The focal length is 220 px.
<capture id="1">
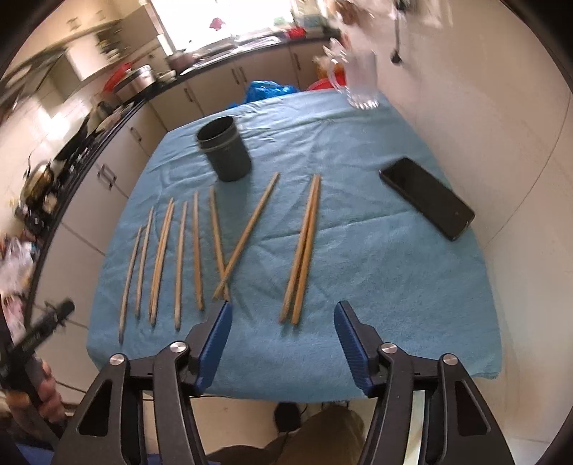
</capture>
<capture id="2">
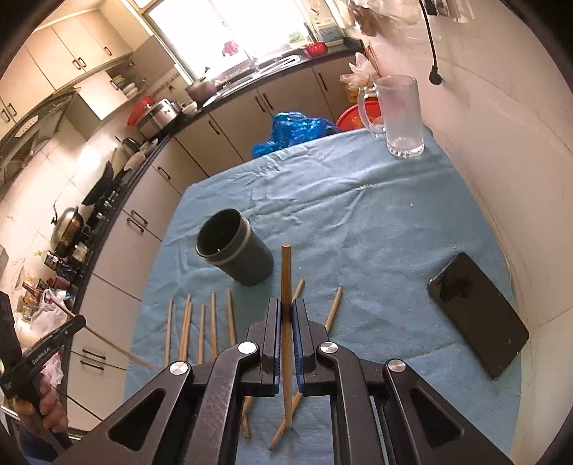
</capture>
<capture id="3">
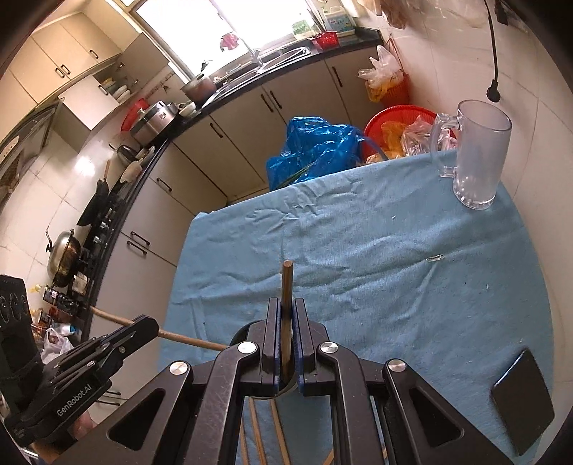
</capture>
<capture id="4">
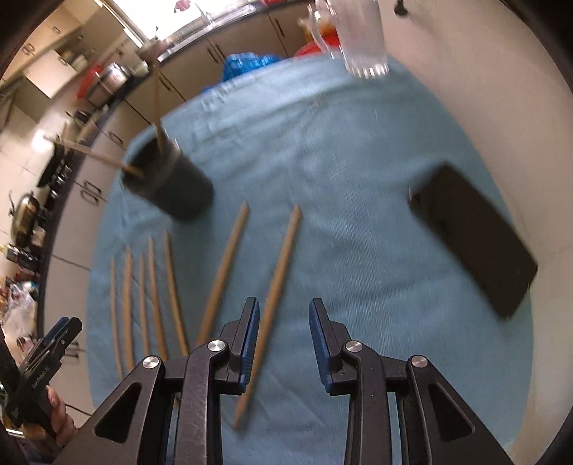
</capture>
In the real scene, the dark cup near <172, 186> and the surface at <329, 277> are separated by 188 millimetres, point to point.
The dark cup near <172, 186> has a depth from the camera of 213 millimetres.
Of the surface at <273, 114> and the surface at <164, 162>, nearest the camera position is the surface at <164, 162>.
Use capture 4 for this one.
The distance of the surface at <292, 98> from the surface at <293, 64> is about 153 millimetres.
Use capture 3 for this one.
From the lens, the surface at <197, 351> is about 346 millimetres away.
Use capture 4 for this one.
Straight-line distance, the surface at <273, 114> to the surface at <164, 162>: 184 millimetres.
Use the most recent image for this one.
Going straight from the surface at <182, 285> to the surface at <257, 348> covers 119 millimetres.
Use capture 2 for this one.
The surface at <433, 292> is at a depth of 217 millimetres.
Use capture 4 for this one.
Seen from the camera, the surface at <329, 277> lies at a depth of 189 millimetres.
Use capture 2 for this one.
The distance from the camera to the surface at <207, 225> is 314 millimetres.
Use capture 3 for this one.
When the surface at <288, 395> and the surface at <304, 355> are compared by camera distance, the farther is the surface at <288, 395>.
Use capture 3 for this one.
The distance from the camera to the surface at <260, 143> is 1297 millimetres.
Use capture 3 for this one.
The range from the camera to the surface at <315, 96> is 992 millimetres.
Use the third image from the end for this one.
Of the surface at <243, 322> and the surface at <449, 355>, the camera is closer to the surface at <449, 355>.
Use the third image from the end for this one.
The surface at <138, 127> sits 1229 millimetres from the camera.
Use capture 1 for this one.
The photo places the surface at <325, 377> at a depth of 202 millimetres.
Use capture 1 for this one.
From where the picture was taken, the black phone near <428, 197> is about 273 millimetres away.
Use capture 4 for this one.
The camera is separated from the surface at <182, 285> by 239 millimetres.
